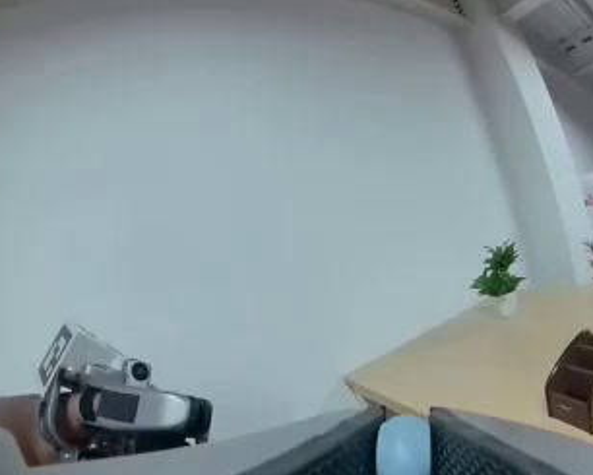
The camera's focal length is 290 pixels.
sensor-to-surface at 580,320 distance	56 cm.
the surface at 526,384 depth estimate	45 cm.
measured depth of the surface at 405,142	131 cm.
depth reading for the surface at 351,204	116 cm.
